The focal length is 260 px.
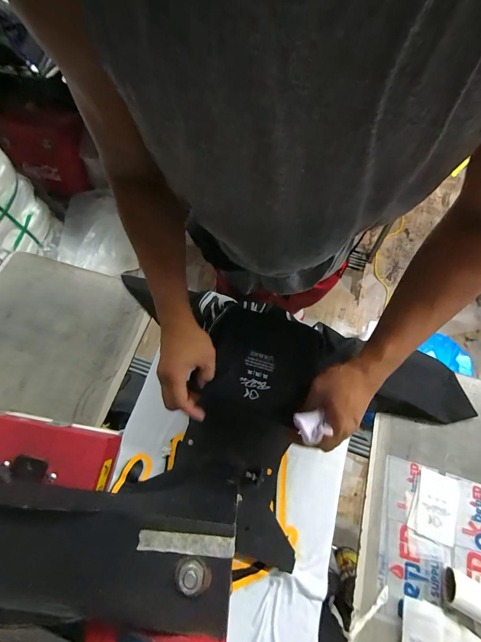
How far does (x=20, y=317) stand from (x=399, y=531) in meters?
0.854

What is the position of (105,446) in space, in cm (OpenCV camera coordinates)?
(-16.2, 15.0, 31.6)

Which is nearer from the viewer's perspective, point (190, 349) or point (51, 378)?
point (190, 349)

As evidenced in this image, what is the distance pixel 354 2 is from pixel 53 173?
1.991m

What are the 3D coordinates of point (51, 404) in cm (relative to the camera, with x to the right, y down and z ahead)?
(-36.9, 16.2, 51.2)

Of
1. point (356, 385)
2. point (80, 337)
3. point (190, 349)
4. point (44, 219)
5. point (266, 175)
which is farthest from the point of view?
point (44, 219)

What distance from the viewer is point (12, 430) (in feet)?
1.071

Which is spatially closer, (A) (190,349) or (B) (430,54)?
(B) (430,54)

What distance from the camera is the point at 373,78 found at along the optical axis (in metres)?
0.170

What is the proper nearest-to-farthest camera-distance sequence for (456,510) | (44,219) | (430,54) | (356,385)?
(430,54), (356,385), (456,510), (44,219)

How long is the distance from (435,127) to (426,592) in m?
0.628

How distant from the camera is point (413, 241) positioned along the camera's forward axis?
151.6 cm

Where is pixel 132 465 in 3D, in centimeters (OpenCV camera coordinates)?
(-19.9, 26.5, 48.1)

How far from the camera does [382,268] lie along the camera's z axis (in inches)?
58.85

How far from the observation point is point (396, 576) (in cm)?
42.6

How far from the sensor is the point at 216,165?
0.823 feet

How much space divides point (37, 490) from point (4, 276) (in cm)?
54.0

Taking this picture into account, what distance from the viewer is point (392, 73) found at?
0.537 feet

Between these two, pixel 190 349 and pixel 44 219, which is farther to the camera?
pixel 44 219

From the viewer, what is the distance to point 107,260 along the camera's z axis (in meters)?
1.380

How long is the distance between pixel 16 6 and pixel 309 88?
226 millimetres

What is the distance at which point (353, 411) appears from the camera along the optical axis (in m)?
0.327

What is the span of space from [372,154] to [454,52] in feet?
0.223
